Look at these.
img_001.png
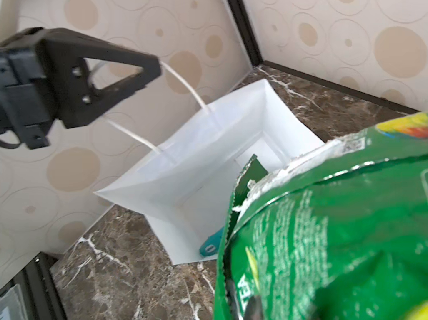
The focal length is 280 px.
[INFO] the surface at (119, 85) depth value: 26.2 cm
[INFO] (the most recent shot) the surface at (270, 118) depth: 30.7 cm
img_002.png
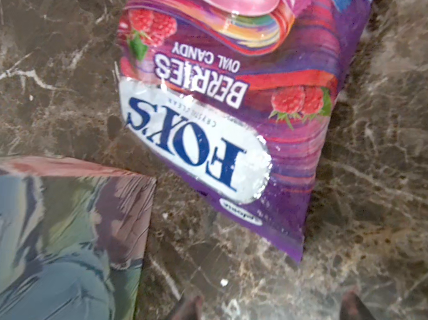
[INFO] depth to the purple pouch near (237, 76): 11.9 cm
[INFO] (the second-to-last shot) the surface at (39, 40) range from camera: 21.7 cm
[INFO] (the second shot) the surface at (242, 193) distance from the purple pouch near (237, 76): 4.7 cm
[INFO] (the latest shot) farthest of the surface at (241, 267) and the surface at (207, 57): the surface at (241, 267)
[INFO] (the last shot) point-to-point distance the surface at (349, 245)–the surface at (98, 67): 22.0 cm
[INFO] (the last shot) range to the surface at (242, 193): 12.3 cm
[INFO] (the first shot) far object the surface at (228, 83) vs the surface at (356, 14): the surface at (228, 83)
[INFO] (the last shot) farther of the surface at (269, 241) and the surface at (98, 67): the surface at (98, 67)
